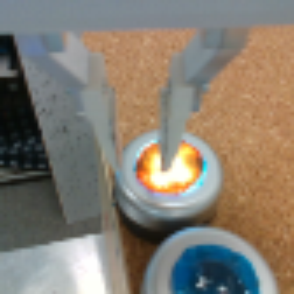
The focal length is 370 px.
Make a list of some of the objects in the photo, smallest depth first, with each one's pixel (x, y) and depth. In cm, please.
1. round silver tin: [159, 278]; 17.8 cm
2. round silver tin: [155, 211]; 20.9 cm
3. silver metal plate: [61, 267]; 66.6 cm
4. black keyboard: [22, 148]; 185.5 cm

